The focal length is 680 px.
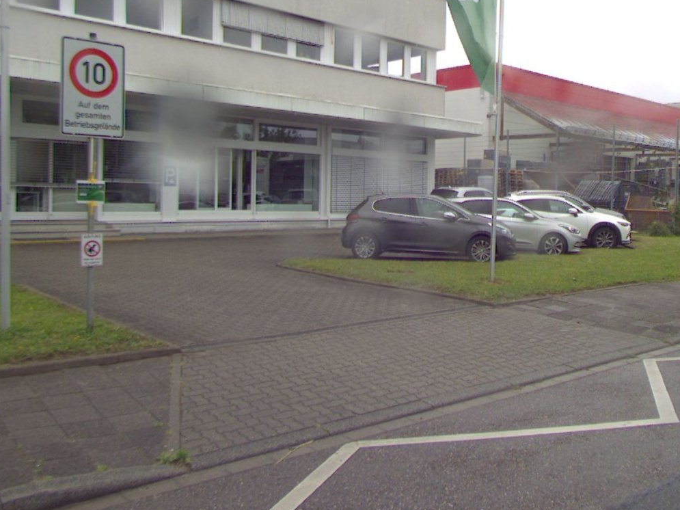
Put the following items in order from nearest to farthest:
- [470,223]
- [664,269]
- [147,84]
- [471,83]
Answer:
[664,269] → [470,223] → [147,84] → [471,83]

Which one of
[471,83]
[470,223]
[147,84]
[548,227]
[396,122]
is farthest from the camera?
[471,83]

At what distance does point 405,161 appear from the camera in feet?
88.8

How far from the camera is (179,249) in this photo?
15.9 metres

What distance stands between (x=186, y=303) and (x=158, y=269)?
3544mm

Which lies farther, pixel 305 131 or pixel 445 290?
pixel 305 131

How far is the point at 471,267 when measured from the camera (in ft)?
41.8

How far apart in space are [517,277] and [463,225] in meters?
3.35

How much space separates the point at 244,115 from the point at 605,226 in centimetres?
1178

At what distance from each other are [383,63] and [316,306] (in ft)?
61.5

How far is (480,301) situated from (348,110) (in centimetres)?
1390

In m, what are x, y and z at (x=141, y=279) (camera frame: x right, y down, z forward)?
(-3.17, 0.36, 11.24)

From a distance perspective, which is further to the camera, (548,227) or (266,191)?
(266,191)

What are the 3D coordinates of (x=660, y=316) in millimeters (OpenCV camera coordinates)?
(4302, 804, 8905)

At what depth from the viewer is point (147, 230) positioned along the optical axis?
800 inches

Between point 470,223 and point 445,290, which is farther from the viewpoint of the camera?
point 470,223

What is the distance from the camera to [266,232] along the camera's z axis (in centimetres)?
2128

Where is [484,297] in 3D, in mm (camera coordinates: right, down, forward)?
(2070, 580, 9674)

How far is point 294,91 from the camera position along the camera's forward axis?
75.8 ft

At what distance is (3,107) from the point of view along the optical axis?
6.49 metres

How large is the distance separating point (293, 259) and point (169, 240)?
18.5ft

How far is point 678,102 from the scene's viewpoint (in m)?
60.5

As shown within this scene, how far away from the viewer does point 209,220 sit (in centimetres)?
2160
